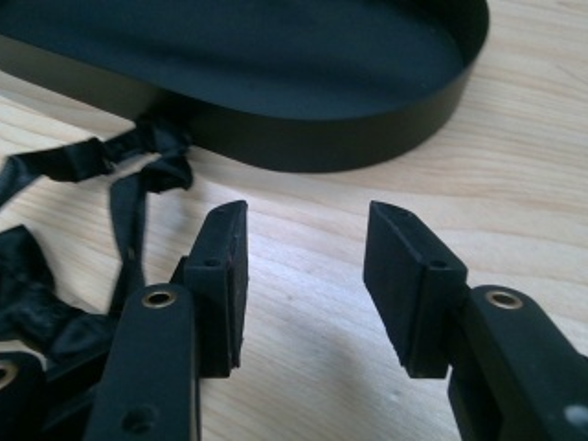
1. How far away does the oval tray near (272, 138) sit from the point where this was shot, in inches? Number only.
6.0
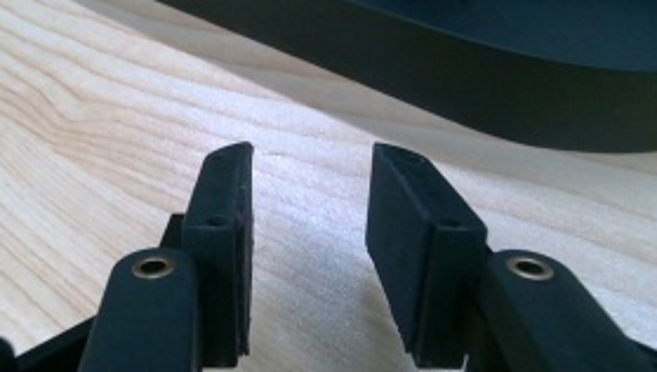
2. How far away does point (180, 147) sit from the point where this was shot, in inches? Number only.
5.6
